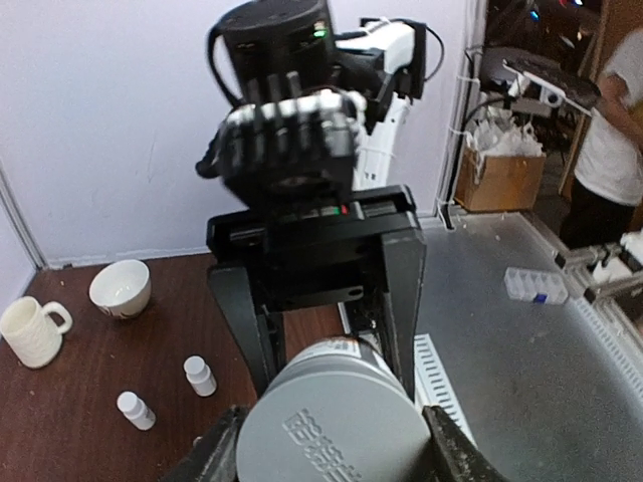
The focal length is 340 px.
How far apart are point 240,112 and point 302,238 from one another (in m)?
0.078

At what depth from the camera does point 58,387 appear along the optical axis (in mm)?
395

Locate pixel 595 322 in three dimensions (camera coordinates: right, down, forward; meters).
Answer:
(0.512, 0.138, 0.508)

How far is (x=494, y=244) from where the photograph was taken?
27.43 inches

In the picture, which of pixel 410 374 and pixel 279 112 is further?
pixel 410 374

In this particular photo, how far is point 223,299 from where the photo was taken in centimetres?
13.9

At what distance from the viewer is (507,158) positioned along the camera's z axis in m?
0.706

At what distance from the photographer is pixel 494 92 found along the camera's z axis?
59.1 centimetres

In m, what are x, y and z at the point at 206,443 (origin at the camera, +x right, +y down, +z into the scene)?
(-0.031, 0.048, 0.072)

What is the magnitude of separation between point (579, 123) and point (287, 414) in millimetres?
3291

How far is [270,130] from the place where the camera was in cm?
7.4

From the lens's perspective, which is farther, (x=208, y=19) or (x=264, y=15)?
(x=208, y=19)

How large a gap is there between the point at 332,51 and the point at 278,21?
35 millimetres

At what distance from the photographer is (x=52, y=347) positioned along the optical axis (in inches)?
17.01

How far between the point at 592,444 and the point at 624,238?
24.26 inches

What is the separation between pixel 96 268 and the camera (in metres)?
0.619

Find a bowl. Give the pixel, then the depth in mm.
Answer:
[122, 287], 533 mm

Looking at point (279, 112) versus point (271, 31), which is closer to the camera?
point (279, 112)
